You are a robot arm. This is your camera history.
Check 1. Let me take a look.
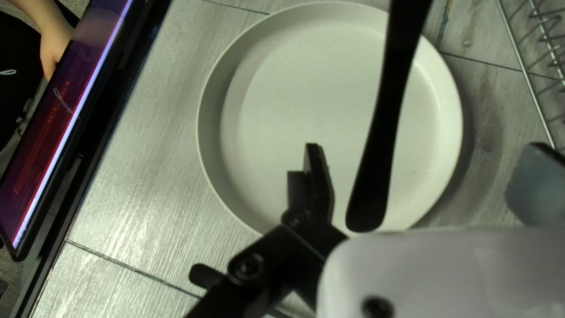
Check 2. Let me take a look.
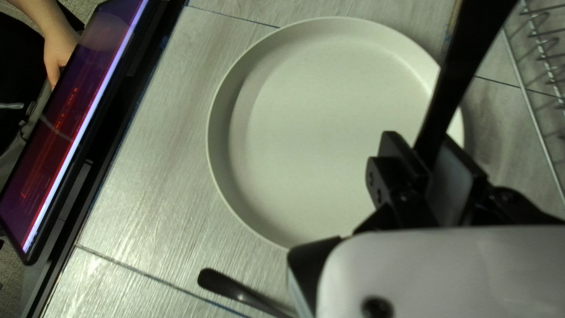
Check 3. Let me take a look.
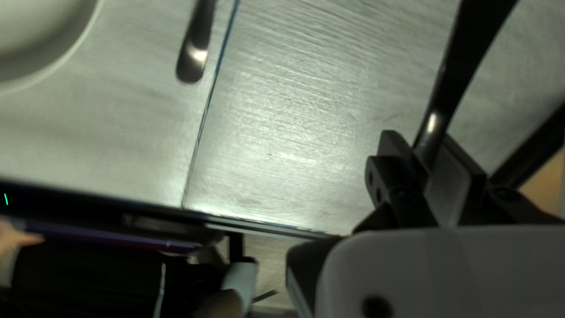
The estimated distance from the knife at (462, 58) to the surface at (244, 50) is 17.4cm.
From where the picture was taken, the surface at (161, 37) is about 23.8cm away.
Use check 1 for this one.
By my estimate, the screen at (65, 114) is 38.3cm from the camera.
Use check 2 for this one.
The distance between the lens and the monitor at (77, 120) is 38.7cm.
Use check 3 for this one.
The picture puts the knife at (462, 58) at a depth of 10.7cm.
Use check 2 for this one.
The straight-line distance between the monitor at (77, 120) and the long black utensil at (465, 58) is 40.8cm.
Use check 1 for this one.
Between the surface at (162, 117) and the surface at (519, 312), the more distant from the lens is the surface at (162, 117).
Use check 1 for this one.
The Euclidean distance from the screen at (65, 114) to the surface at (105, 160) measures 8.1cm.
